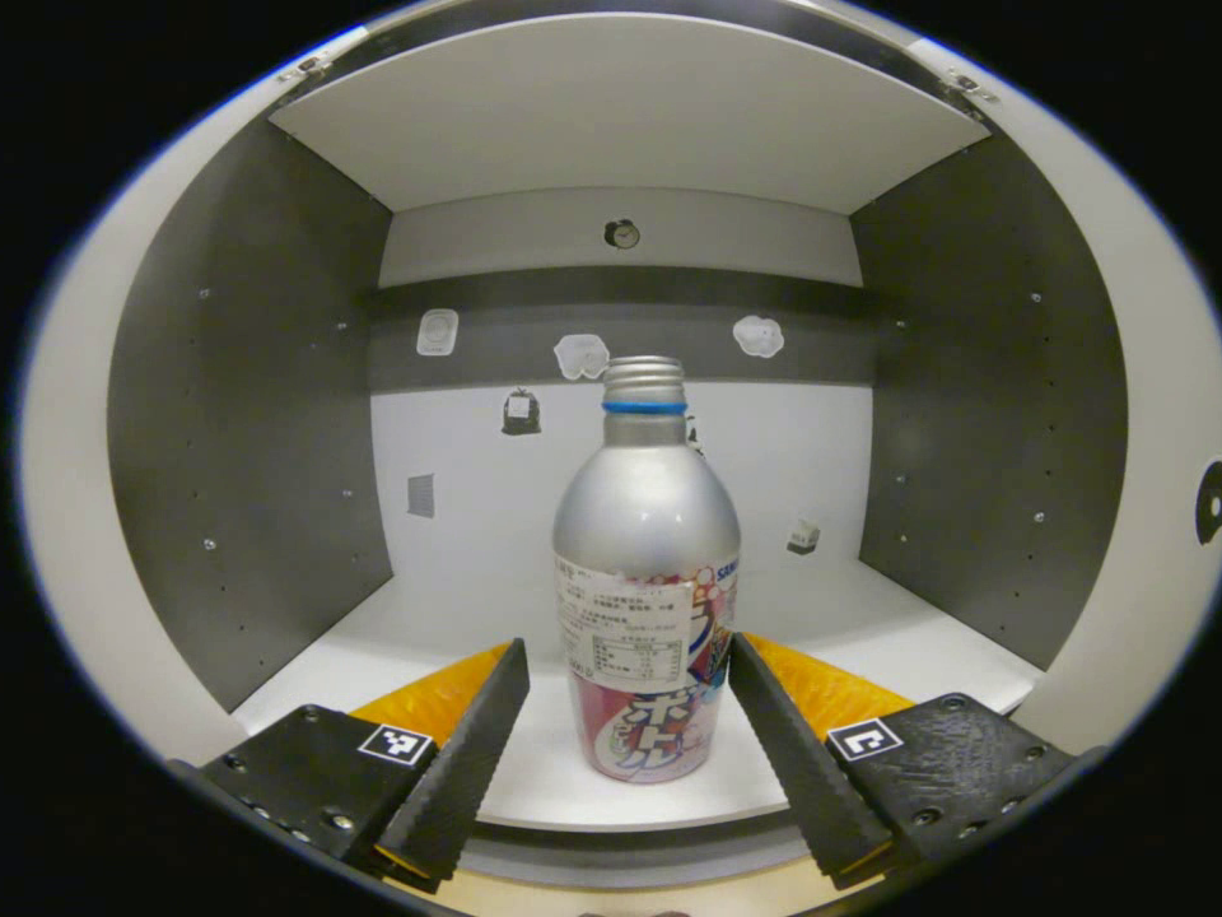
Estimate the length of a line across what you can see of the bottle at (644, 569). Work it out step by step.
Real size ≈ 5.3 cm
Endpoints: (556, 569), (736, 569)
Size in pixels = 736 - 556 = 180 px
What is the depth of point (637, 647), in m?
0.11
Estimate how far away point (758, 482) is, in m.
0.35
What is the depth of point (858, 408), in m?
0.35
